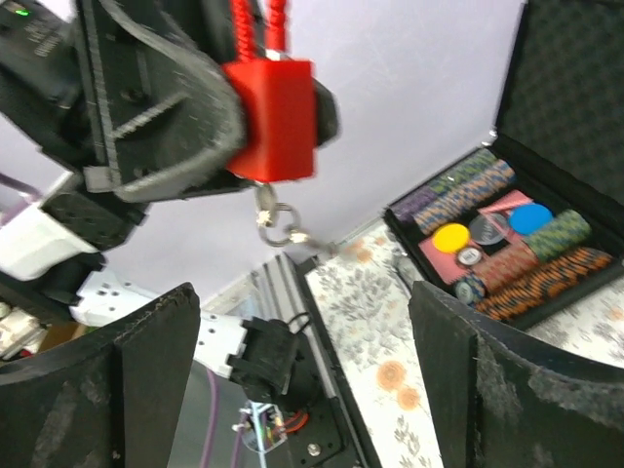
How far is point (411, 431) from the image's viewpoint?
1.562 ft

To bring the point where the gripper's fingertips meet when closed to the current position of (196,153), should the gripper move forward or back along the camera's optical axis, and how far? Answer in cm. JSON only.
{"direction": "back", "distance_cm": 2.3}

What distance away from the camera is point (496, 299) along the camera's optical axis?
0.48 meters

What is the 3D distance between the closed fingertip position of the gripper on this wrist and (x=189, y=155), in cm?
6.0

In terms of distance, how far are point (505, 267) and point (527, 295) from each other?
46mm

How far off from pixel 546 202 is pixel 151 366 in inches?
22.57

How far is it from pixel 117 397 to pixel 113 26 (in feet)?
0.44

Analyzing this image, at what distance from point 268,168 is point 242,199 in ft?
2.15

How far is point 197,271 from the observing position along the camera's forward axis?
2.656 feet

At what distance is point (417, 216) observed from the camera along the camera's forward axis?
637 millimetres

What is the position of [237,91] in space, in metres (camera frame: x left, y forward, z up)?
(0.019, 0.109, 0.037)

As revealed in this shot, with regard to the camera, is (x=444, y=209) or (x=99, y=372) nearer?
(x=99, y=372)

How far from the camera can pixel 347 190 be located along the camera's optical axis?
0.79 m

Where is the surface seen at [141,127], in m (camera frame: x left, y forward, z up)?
(0.060, 0.148, 0.038)

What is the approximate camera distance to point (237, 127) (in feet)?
0.34

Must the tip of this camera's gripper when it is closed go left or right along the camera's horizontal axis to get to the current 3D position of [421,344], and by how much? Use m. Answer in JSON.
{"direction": "right", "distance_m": 0.038}

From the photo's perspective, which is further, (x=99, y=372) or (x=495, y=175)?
(x=495, y=175)

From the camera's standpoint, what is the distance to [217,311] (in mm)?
813

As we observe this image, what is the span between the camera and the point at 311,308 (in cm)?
70.8

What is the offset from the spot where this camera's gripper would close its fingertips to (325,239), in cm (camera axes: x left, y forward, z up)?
(-2.9, 69.0, 0.9)

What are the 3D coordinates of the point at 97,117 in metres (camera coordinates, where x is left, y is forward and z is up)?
(0.085, 0.164, 0.046)

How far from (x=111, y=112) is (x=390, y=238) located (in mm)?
586

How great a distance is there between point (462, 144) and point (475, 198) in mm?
227

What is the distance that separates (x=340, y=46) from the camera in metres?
0.65

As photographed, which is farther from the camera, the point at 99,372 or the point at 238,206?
the point at 238,206

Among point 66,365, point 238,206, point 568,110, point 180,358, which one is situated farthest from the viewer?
point 238,206

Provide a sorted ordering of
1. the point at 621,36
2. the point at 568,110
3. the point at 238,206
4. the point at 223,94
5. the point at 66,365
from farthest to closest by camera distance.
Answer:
the point at 238,206, the point at 568,110, the point at 621,36, the point at 223,94, the point at 66,365
